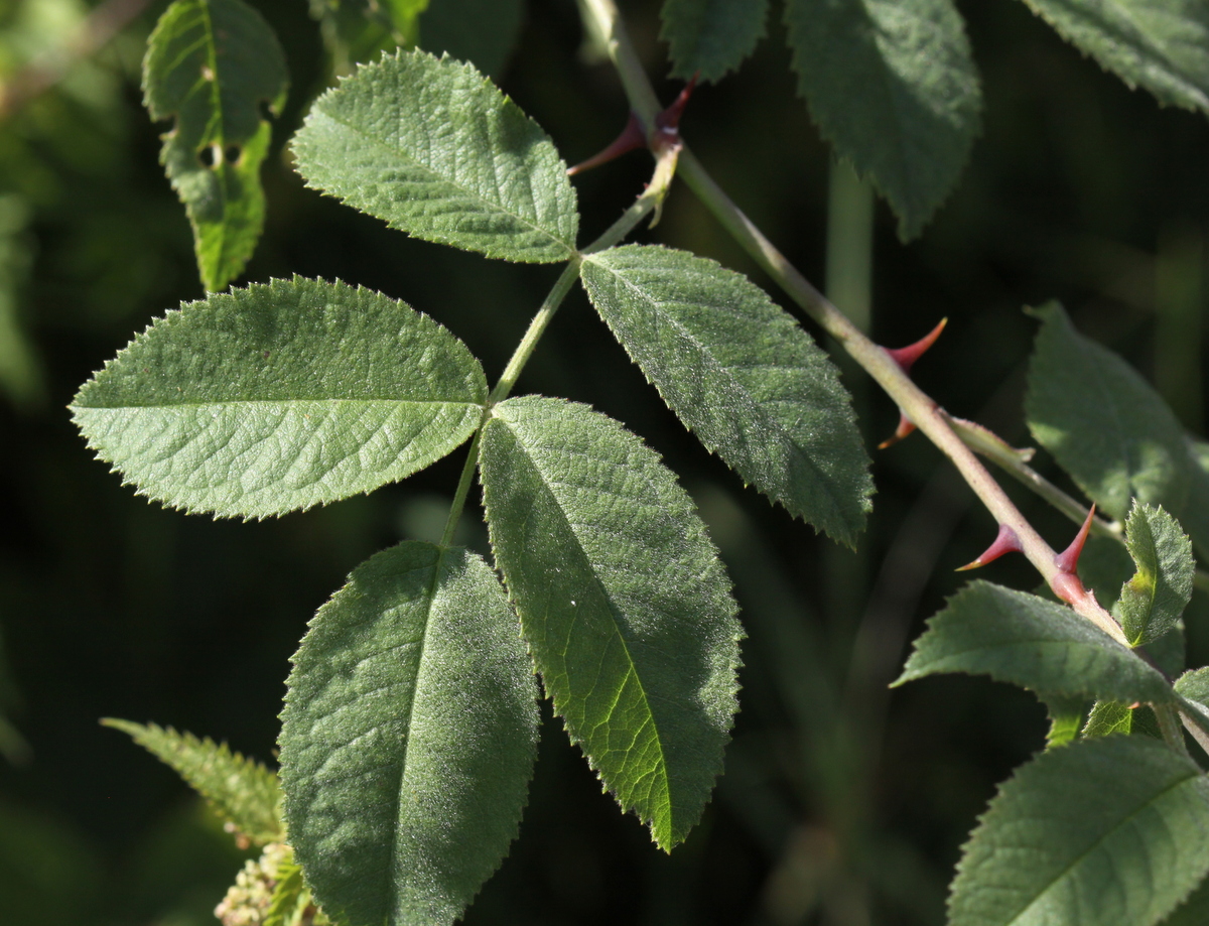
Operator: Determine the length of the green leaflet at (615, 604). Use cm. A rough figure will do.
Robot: 3
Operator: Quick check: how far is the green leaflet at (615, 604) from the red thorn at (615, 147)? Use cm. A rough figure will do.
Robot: 4
